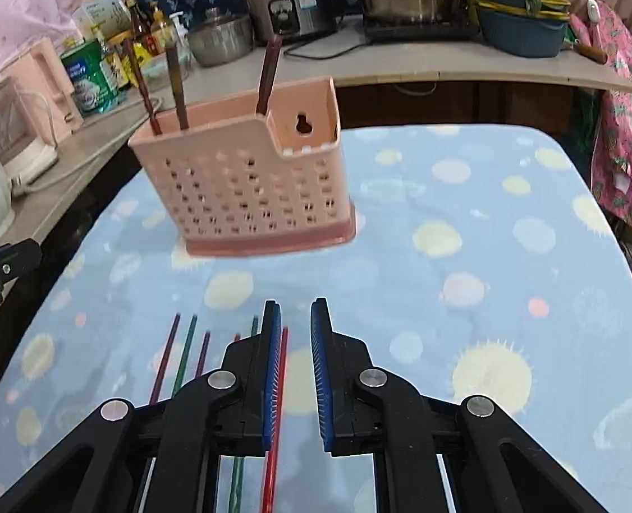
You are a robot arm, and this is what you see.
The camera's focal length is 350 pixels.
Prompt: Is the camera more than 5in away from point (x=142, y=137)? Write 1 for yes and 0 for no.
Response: 1

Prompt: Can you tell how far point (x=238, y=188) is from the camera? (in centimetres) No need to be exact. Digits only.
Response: 30

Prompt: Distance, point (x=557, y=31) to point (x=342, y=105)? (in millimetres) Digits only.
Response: 527

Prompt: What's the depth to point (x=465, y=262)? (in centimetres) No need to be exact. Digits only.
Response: 29

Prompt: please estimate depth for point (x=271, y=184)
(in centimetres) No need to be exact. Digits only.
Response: 29

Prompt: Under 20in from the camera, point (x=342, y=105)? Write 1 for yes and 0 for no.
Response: 0

